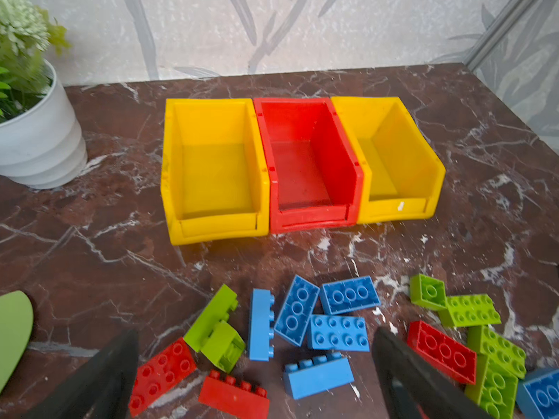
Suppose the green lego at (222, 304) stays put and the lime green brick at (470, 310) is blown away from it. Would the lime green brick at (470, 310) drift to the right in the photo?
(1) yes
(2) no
1
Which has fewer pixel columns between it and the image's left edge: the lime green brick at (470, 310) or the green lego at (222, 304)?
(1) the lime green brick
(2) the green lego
2
